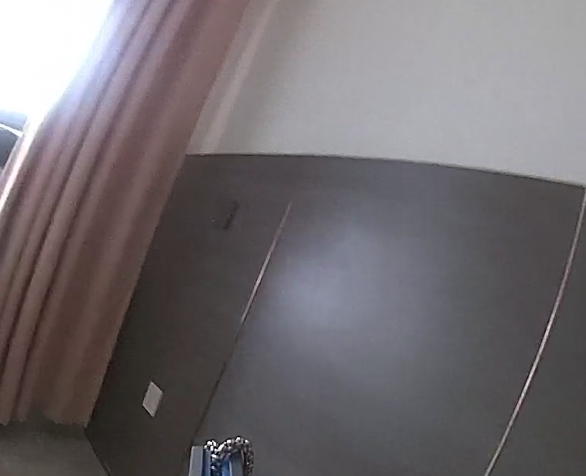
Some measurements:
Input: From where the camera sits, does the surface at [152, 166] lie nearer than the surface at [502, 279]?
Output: No
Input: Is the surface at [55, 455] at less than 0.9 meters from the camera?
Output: No
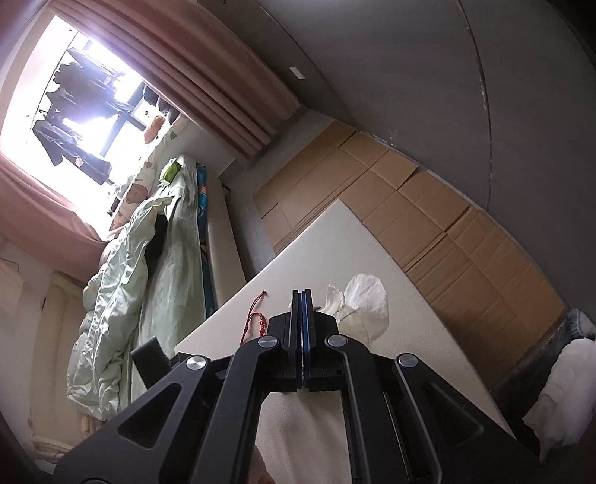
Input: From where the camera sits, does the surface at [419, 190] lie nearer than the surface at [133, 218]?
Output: Yes
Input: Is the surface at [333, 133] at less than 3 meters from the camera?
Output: Yes
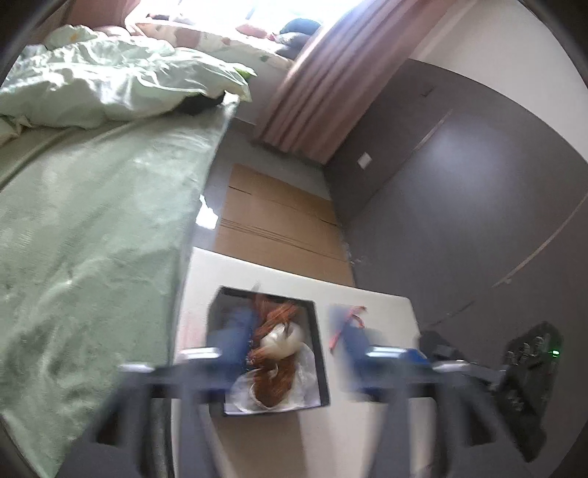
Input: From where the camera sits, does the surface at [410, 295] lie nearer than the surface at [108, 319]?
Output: No
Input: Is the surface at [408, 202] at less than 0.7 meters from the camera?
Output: No
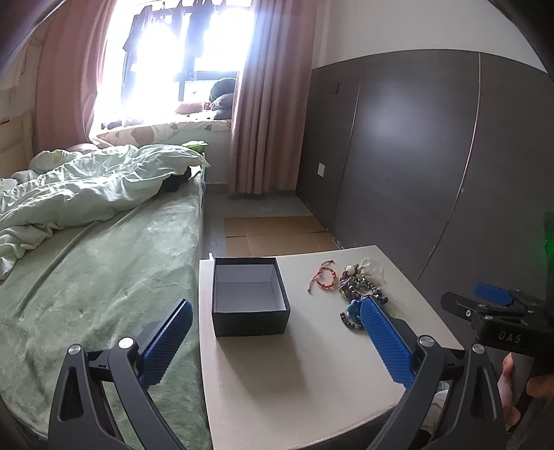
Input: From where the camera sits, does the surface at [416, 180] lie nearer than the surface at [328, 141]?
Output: Yes
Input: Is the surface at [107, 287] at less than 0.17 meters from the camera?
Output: No
